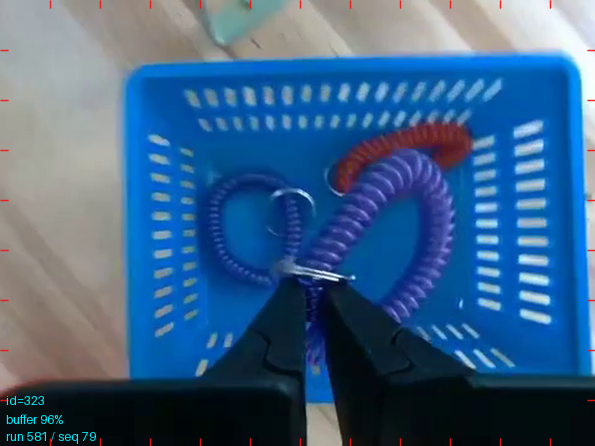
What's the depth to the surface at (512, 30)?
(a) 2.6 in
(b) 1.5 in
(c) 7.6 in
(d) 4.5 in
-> c
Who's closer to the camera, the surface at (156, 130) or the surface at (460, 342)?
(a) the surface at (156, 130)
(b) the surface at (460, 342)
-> a
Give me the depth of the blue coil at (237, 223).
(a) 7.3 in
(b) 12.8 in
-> a
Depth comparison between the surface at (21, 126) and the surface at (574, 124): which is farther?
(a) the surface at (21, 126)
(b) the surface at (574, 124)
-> a
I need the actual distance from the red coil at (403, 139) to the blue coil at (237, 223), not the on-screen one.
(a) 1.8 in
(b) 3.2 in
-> b
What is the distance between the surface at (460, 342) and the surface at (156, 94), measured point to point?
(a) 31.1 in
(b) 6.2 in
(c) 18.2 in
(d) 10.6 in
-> b
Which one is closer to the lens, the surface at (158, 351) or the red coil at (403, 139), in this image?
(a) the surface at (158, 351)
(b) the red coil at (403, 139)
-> a
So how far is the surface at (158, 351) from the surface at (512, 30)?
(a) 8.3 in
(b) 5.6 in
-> a
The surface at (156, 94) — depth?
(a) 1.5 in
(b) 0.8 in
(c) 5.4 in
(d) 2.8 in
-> c
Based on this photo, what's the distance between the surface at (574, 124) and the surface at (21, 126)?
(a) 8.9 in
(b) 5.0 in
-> a
